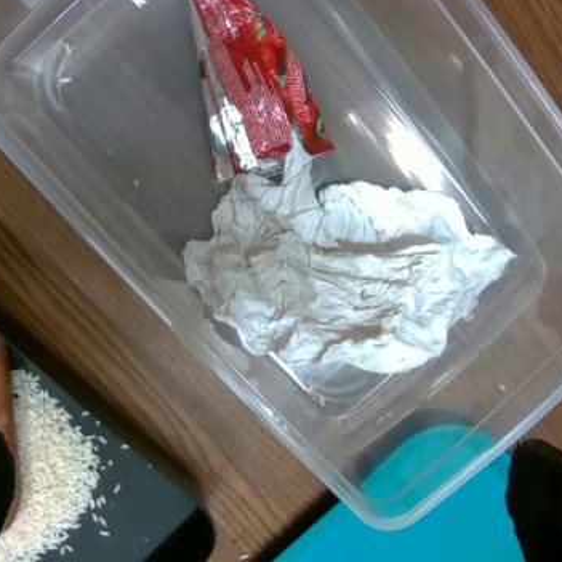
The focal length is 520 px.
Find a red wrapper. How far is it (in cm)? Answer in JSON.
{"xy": [263, 108], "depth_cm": 27.2}
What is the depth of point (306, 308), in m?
0.292
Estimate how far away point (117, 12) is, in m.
0.289
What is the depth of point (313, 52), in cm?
30.8
